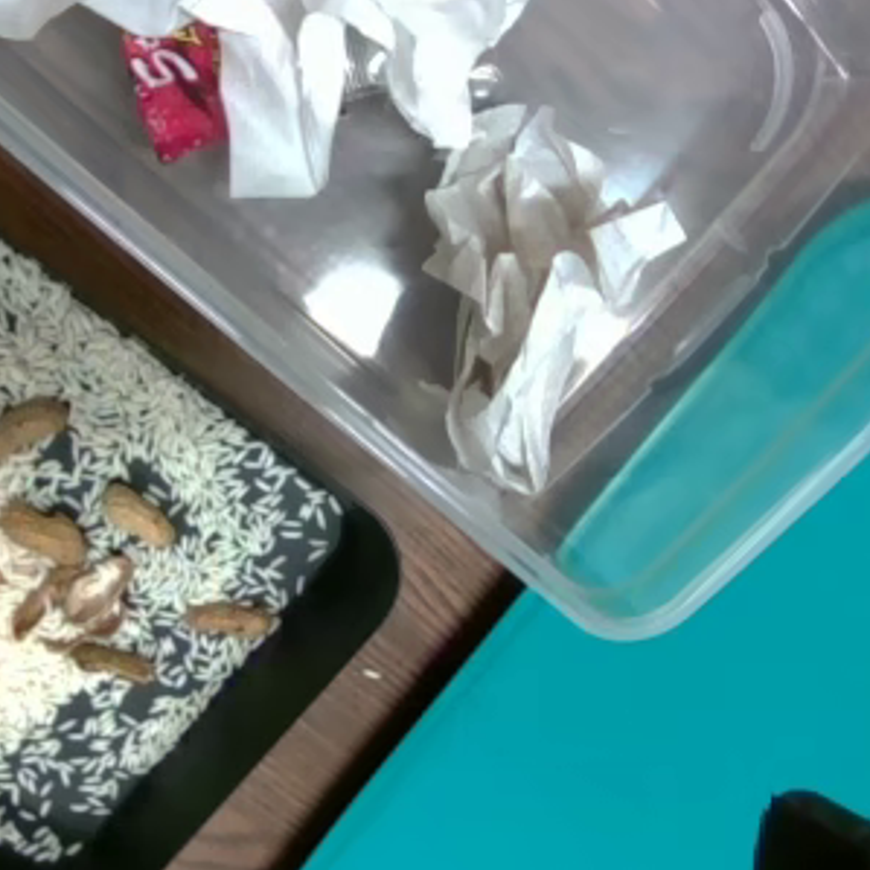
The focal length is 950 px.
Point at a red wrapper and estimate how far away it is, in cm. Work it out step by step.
Pixel: (173, 62)
Edge pixels: (170, 36), (193, 153)
Size in the image = √((193 − 170)² + (153 − 36)²) = 119 px
Physical size ≈ 2.7 cm
Depth = focal length × physical size / size in the image = 950 × 2.7 / 119 = 21.6 cm
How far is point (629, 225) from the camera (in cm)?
21.7
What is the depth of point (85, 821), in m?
0.328
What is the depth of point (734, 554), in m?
0.209
